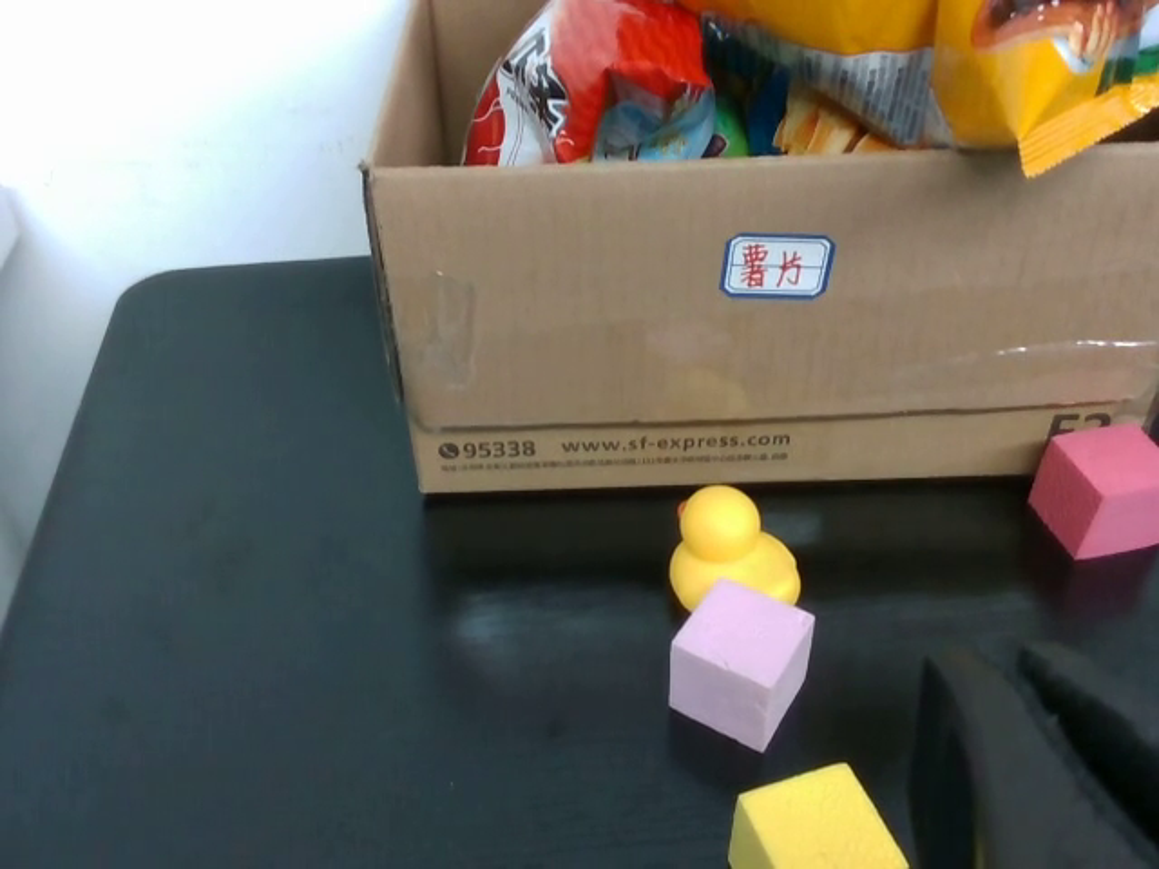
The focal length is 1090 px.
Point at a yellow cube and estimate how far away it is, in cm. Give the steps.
Position in the image: (815, 819)
Edges: (736, 816), (879, 816)
Span in the image = 879 − 736 = 143 px
Real span ≈ 4.1 cm
Depth = focal length × real span / span in the image = 1090 × 4.1 / 143 = 31.3 cm
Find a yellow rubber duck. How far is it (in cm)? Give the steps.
Position in the image: (727, 544)
Edges: (675, 550), (778, 543)
Span in the image = √((778 − 675)² + (550 − 543)²) = 103 px
Real span ≈ 4.0 cm
Depth = focal length × real span / span in the image = 1090 × 4.0 / 103 = 42.3 cm
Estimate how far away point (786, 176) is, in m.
0.377
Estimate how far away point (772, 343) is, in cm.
42.7
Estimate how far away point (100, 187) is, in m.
0.618
